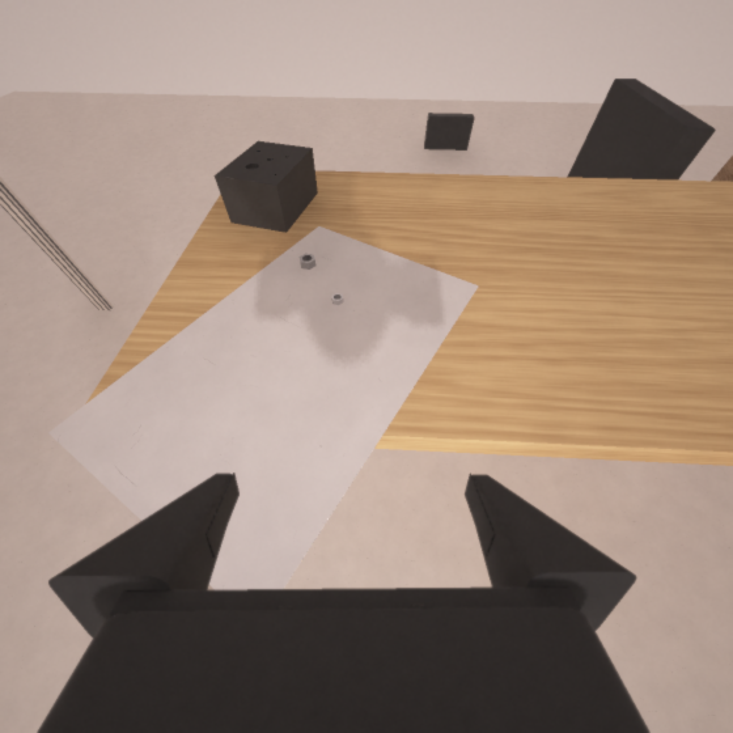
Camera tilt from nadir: 36°
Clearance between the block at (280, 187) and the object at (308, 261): 7.6 centimeters
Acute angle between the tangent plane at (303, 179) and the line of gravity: 0°
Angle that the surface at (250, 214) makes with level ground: 90°
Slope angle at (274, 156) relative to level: 1°
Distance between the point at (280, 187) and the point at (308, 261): 11.1 centimeters
